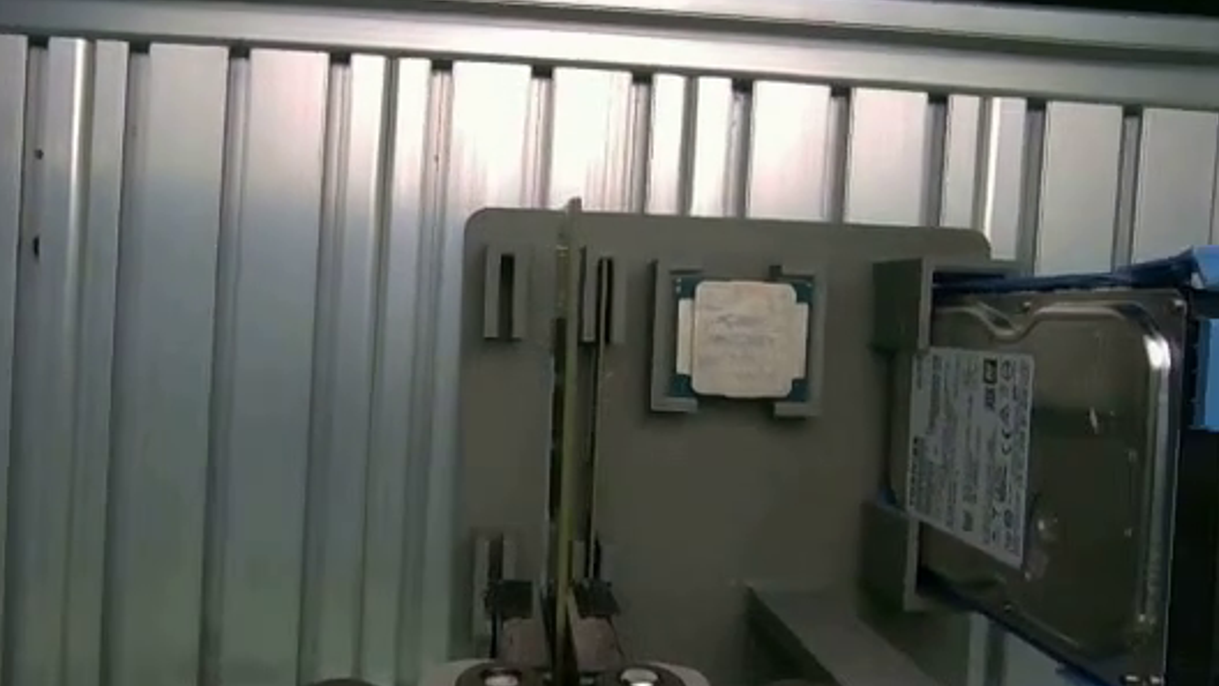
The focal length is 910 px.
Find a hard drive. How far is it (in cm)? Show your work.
Position in the image: (1070, 493)
Edges: (1071, 665), (1074, 282)
Span in the image = sqrt((1074 - 1071)^2 + (665 - 282)^2) = 383 px
Real span ≈ 10.2 cm
Depth = focal length * real span / span in the image = 910 * 10.2 / 383 = 24.2 cm
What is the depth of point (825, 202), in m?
0.36
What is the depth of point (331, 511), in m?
0.36
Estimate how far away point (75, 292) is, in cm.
35.4
